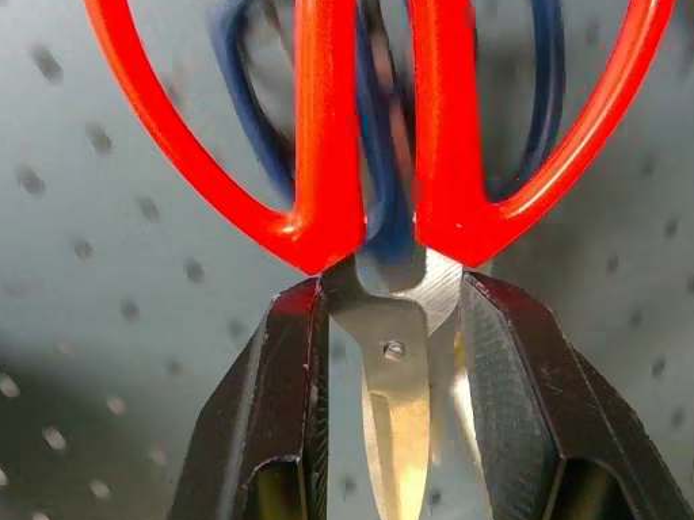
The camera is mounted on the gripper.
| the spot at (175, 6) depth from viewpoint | 15.4 centimeters |
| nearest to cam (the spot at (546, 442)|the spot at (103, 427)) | The spot at (546, 442) |
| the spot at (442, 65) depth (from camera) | 8.3 centimeters |
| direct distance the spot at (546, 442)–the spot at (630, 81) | 6.3 centimeters |
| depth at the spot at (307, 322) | 8.2 centimeters |
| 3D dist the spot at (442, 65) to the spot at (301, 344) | 4.8 centimeters |
